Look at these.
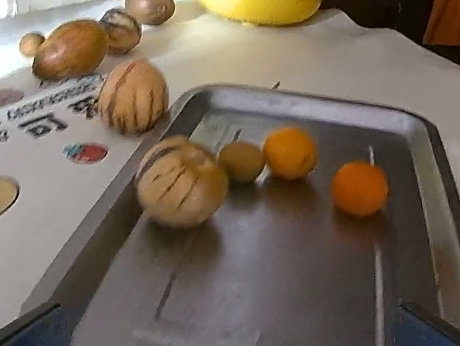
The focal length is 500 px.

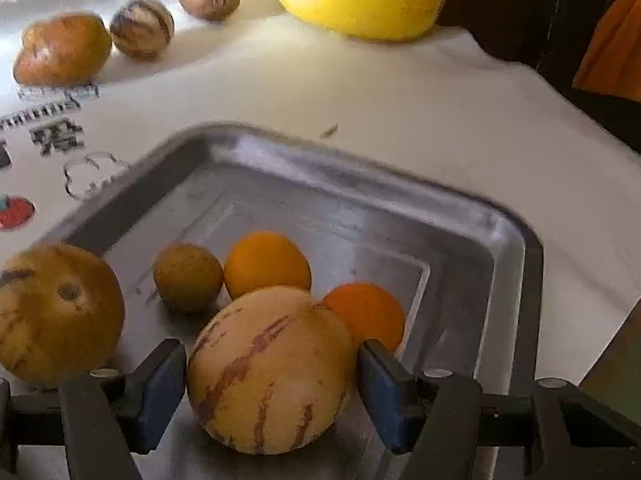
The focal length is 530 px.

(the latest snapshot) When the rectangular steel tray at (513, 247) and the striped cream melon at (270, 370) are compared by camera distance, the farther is the rectangular steel tray.
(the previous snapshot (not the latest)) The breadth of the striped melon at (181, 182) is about five centimetres.
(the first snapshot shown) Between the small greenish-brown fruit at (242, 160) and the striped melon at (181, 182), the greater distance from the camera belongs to the small greenish-brown fruit.
